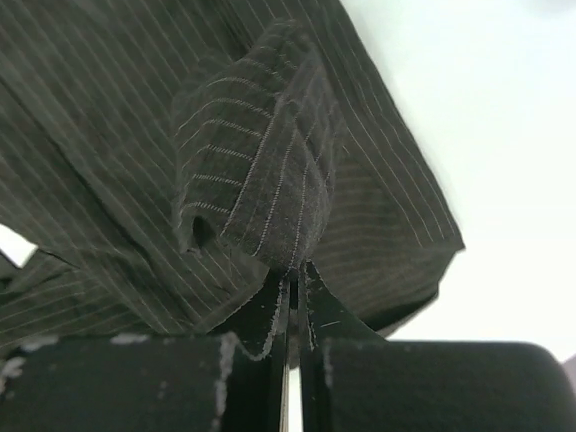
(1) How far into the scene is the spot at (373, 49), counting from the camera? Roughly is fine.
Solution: Around 0.34 meters.
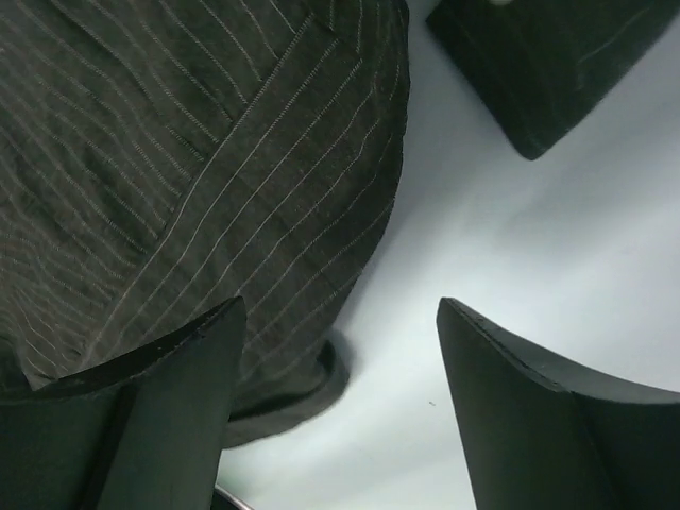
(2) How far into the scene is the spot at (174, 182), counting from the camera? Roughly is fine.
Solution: Around 0.21 meters.
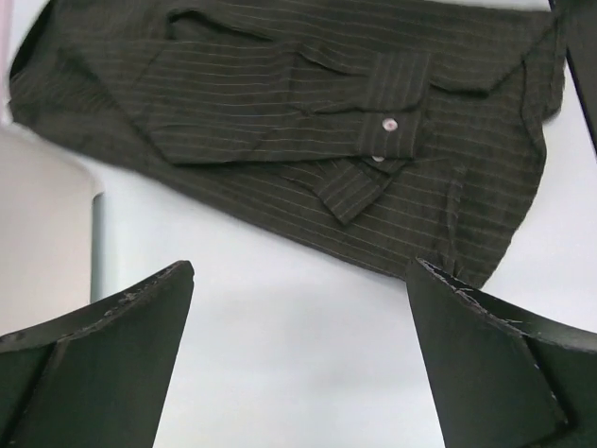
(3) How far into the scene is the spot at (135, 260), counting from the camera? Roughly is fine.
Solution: Around 0.41 meters.
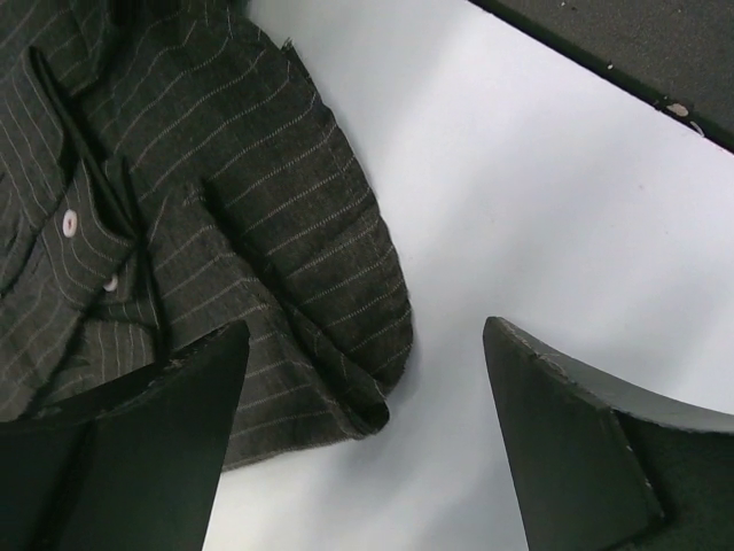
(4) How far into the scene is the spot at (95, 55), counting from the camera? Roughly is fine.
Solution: Around 0.18 meters.
